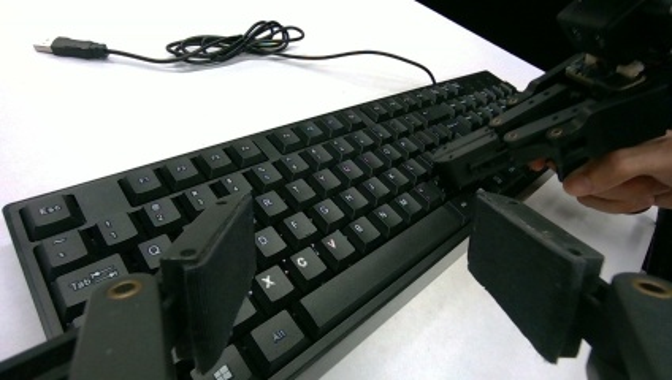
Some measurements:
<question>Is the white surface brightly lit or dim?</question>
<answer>It is brightly lit, looking almost pure white in places.</answer>
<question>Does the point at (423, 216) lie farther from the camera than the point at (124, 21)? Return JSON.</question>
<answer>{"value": false}</answer>
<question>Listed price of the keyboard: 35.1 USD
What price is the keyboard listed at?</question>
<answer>The keyboard is listed at 35.1 USD.</answer>
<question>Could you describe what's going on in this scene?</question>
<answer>A black computer keyboard lies on a white surface, with its cable bundled up behind it and the USB plug off to the left. Two dark gripper jaws reach in from the bottom of the view. On the right, a person's hand is at another black gripper-like device that reaches over the keys.</answer>
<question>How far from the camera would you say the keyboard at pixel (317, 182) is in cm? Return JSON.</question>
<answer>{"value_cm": 19.6}</answer>
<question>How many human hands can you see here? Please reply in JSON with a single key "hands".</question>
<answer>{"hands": 1}</answer>
